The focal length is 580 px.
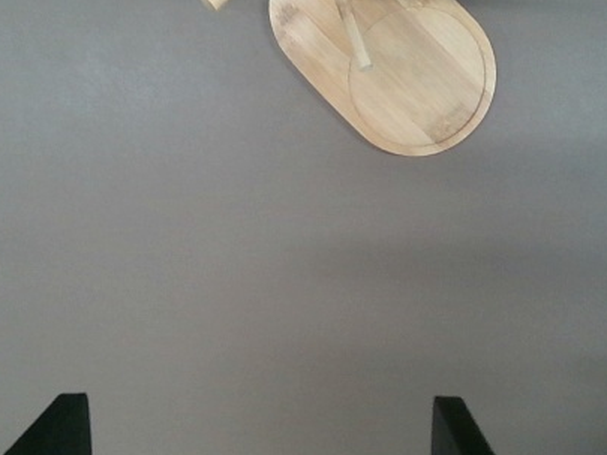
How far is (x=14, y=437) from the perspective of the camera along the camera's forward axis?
56.9 cm

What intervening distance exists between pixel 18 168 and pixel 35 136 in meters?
0.033

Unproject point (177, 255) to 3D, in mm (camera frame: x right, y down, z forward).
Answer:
(-116, 25, 538)

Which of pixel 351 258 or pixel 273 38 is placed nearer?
pixel 273 38

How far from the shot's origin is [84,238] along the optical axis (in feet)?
1.749

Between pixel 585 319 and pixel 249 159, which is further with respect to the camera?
pixel 585 319

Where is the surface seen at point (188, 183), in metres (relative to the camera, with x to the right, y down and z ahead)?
(-0.105, -0.040, 0.526)

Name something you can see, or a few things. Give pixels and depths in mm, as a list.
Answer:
- rack [403,56]: 499 mm

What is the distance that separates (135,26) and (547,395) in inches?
20.42

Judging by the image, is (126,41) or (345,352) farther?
(345,352)

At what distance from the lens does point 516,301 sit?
552mm

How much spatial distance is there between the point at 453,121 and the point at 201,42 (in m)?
0.232

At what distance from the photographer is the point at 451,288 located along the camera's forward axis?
0.549 m

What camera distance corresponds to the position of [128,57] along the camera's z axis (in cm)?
50.4

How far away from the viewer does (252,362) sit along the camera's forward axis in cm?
55.9

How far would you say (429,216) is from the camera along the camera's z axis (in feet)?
1.758

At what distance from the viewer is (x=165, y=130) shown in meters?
0.517

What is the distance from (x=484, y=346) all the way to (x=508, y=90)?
241mm
